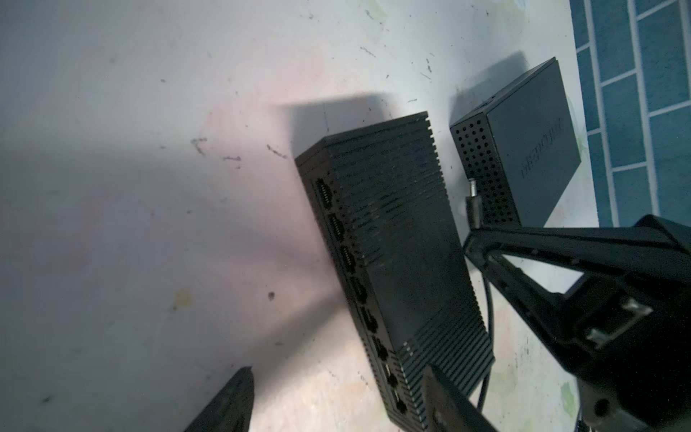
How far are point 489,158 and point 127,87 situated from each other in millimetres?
200

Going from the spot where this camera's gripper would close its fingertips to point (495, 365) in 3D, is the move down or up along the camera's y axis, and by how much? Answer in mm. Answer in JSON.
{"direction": "down", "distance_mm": 47}

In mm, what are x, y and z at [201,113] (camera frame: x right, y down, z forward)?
(-53, -45, 95)

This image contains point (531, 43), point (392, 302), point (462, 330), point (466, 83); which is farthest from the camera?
point (531, 43)

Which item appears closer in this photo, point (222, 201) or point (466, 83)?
point (222, 201)

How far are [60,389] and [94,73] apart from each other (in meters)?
0.093

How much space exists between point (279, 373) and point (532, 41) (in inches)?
15.11

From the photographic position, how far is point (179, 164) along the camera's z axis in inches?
3.57

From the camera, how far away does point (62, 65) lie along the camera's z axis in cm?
7.6

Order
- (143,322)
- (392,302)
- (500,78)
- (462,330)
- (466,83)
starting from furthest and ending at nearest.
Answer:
(500,78) → (466,83) → (462,330) → (392,302) → (143,322)

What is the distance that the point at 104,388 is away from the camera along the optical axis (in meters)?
0.077

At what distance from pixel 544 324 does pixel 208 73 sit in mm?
189

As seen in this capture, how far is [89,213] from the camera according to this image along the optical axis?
7.7 cm

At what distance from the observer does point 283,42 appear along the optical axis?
0.376 feet

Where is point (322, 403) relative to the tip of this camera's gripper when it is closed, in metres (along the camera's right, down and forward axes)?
(-0.005, 0.023, 0.021)

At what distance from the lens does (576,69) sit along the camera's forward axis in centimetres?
33.6

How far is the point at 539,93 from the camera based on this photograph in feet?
0.666

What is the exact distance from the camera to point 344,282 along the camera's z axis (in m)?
0.119

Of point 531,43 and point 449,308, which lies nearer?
point 449,308

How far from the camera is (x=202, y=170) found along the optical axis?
0.309 feet

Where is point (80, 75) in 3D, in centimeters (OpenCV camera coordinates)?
(-8.2, -4.9, 7.8)

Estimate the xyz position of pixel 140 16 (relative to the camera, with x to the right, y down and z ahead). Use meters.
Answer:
(-0.070, -0.074, 0.087)

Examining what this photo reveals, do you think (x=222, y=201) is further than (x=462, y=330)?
No

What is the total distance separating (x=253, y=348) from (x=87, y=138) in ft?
0.293

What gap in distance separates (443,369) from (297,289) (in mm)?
82

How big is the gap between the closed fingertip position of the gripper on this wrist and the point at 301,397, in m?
0.028

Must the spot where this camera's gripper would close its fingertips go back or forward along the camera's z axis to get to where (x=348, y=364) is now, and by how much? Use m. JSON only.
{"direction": "forward", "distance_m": 0.029}
